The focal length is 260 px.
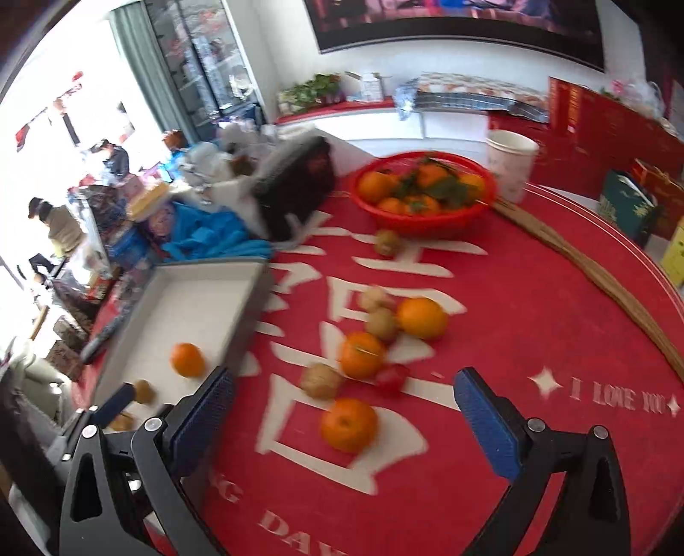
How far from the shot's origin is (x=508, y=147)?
0.754ft

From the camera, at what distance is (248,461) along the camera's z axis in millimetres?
167

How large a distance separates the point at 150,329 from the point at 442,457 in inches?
14.29

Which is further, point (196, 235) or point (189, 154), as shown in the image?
point (196, 235)

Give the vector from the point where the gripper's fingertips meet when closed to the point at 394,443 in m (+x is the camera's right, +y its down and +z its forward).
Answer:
(0.034, 0.068, 0.029)

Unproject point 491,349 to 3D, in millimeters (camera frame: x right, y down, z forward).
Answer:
(117, 45, 182)

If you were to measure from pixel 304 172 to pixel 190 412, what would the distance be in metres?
0.31

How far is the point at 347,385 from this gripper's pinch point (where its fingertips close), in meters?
0.07

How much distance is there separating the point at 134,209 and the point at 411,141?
1.53 meters

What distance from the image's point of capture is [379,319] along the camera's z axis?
20.1 centimetres

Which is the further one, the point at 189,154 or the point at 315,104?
the point at 315,104

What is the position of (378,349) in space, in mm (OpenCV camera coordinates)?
(24, 40, 181)

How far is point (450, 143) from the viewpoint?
4.192ft

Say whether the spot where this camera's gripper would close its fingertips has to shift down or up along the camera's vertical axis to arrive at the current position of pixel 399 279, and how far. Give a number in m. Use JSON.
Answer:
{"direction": "up", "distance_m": 0.050}

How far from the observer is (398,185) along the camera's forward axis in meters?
0.27

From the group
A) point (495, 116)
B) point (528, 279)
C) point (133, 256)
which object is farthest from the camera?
point (495, 116)

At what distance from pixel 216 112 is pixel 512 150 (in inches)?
91.69

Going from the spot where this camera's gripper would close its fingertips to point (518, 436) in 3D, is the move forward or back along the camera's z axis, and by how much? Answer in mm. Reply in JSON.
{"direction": "back", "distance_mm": 72}

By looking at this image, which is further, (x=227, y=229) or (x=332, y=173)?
(x=332, y=173)

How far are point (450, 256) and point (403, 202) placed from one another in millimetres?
73

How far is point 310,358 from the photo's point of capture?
8.57 inches

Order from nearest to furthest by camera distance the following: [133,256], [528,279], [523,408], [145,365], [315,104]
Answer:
[523,408] < [528,279] < [145,365] < [133,256] < [315,104]

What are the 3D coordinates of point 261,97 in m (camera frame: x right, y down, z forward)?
(-0.595, -1.404, 1.447)

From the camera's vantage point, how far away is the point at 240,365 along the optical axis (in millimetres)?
227

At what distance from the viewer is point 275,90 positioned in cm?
151.8

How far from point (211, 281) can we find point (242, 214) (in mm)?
94

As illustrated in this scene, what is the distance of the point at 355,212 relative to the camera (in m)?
0.34
